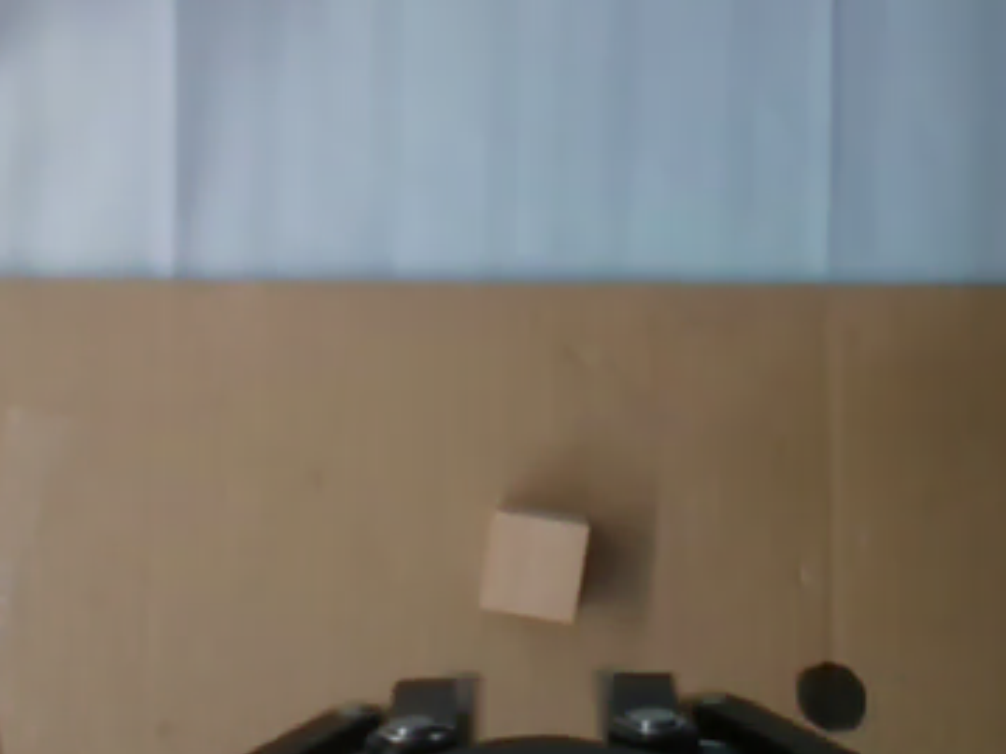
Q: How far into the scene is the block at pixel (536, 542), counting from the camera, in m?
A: 0.379 m.
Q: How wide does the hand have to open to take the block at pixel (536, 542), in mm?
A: 29 mm.
